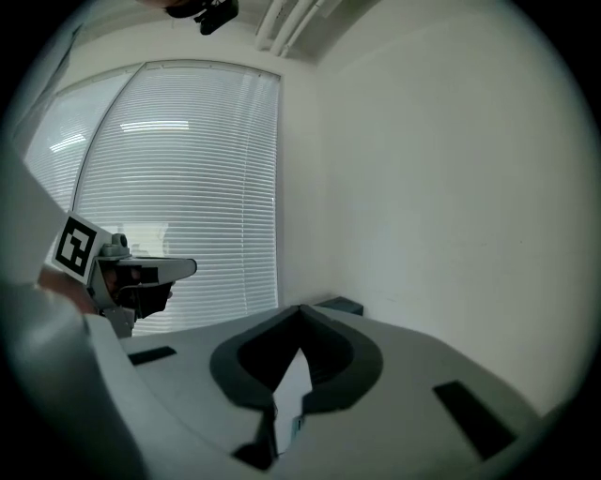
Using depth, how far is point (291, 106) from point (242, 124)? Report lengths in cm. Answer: approximately 36.4 cm
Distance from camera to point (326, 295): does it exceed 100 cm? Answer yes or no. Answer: no
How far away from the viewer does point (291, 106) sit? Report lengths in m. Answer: approximately 0.727 m
